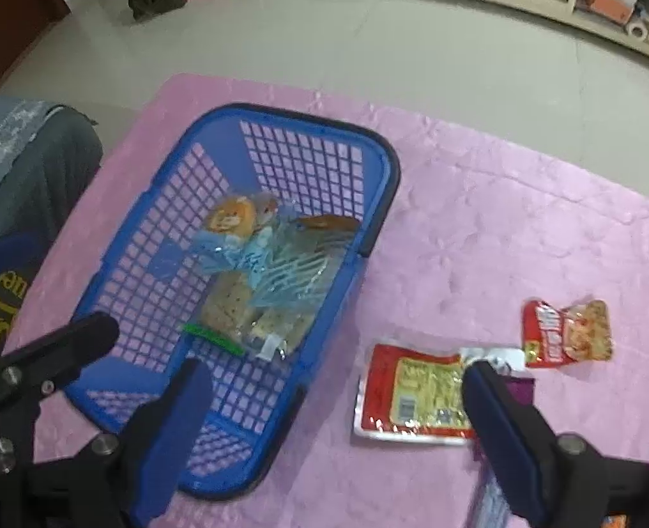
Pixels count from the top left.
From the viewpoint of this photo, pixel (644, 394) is 10.3 in away.
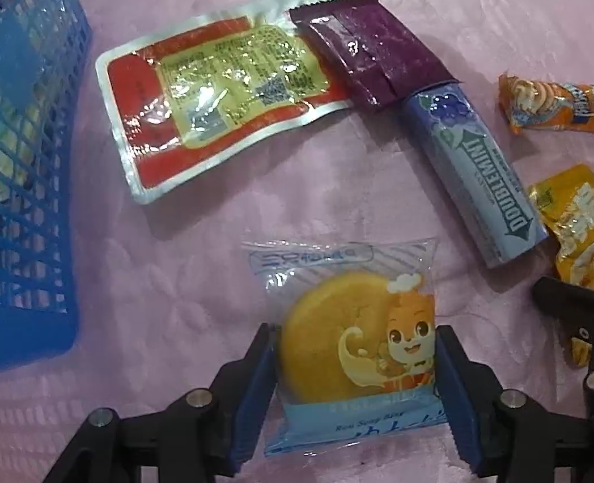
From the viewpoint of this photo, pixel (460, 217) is 4.6 in away.
